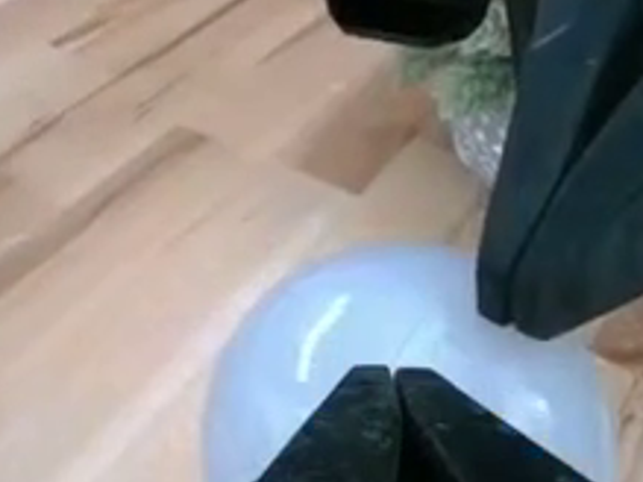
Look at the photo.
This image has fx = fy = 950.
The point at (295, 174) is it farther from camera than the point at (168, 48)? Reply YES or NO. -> NO
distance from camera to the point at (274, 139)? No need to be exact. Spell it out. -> thirty-nine centimetres
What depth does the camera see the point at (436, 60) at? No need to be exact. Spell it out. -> thirty-three centimetres
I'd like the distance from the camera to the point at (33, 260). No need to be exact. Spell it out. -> thirty-two centimetres
